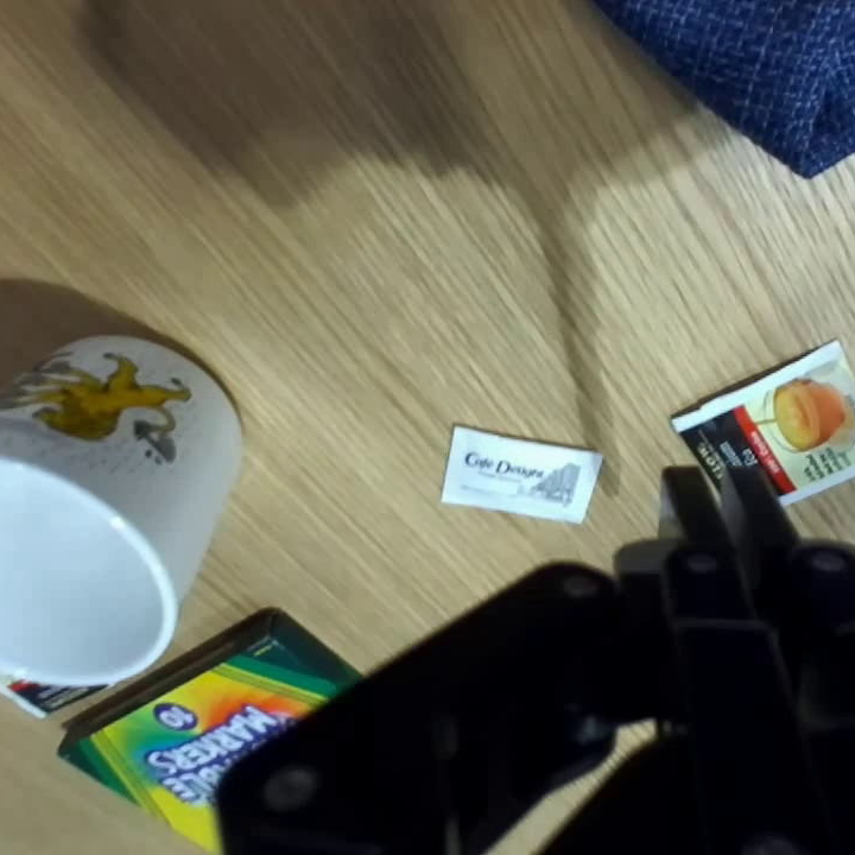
In a mirror-image copy of this picture, where would the small white packet at pixel <521, 474> be relative to the mug: left or right?
Left

If you extend the line from the tea packet at pixel <814, 417> through the mug beyond the mug, does it keep heading left or right horizontally?
Left

Suppose the tea packet at pixel <814, 417> is rotated so it points at the small white packet at pixel <521, 474>. Does it then point right or left in the camera's view?
Left

